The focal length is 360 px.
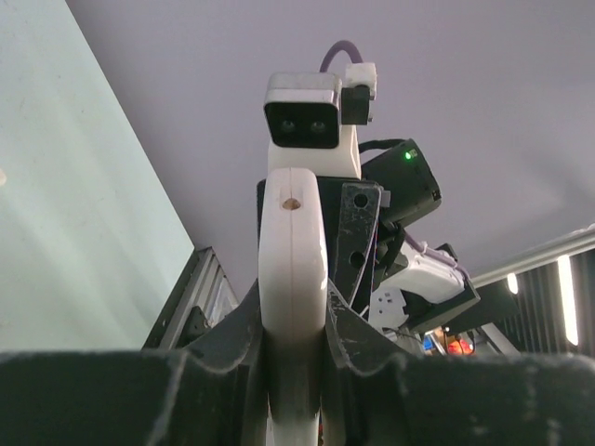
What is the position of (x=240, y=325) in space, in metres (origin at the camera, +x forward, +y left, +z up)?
(0.096, 0.016, -0.026)

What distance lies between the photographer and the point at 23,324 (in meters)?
0.303

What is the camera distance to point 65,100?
476mm

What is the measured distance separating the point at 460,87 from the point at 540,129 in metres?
0.200

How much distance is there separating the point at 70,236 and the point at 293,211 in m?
0.384

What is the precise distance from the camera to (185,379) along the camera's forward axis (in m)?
0.039

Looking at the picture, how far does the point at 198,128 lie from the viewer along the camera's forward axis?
722 mm

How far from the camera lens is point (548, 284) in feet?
8.206

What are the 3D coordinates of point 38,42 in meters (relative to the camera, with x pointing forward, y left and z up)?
(0.464, 0.338, 0.237)

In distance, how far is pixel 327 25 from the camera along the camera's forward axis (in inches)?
25.72

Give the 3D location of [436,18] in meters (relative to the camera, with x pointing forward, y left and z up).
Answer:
(0.649, -0.245, 0.375)

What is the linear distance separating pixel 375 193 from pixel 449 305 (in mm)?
344

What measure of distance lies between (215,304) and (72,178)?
1.213 feet

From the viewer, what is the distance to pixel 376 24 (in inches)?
25.68

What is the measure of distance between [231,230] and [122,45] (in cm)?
41.2

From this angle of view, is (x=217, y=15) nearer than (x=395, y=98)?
Yes

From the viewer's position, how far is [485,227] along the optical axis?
82.2 cm

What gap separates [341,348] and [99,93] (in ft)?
2.093

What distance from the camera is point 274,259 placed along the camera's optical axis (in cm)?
9.4

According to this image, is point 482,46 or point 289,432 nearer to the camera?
point 289,432

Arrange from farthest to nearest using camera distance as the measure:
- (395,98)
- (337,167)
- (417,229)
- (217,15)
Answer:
(417,229) > (395,98) > (217,15) > (337,167)

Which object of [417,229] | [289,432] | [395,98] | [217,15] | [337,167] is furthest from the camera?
[417,229]

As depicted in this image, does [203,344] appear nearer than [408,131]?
Yes
